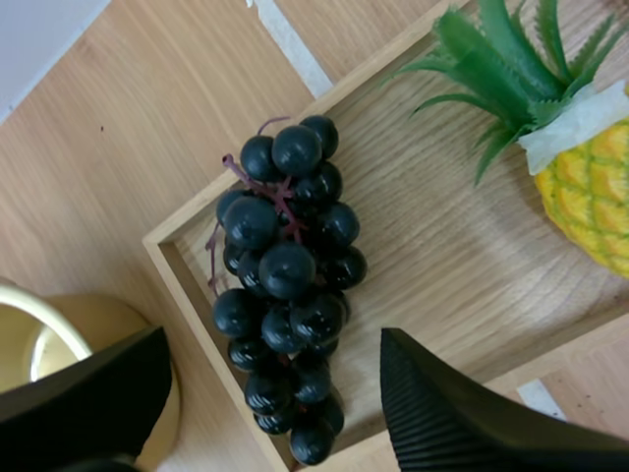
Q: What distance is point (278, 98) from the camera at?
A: Roughly 0.215 m
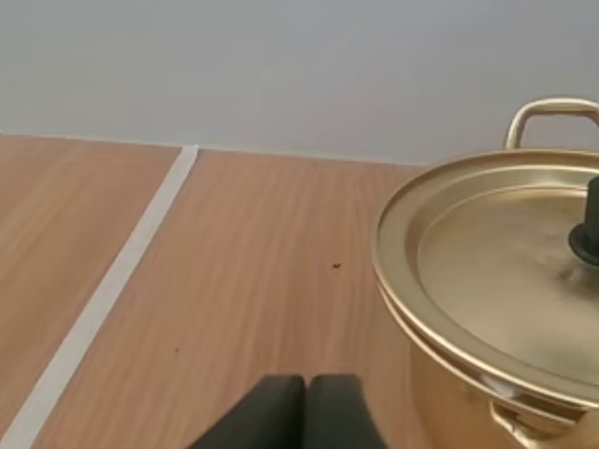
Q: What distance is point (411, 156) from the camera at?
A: Roughly 0.497 m
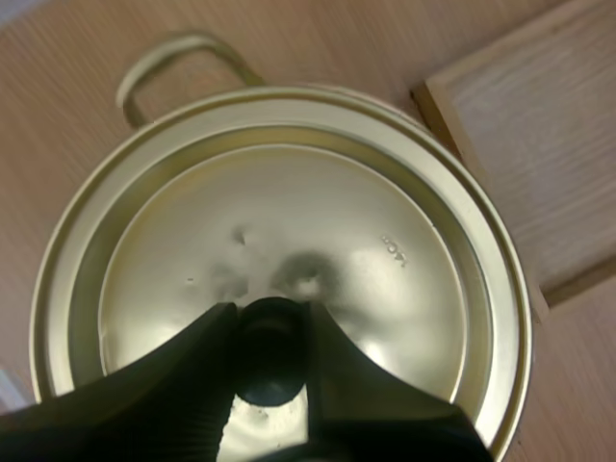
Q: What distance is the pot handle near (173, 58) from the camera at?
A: Roughly 0.223 m
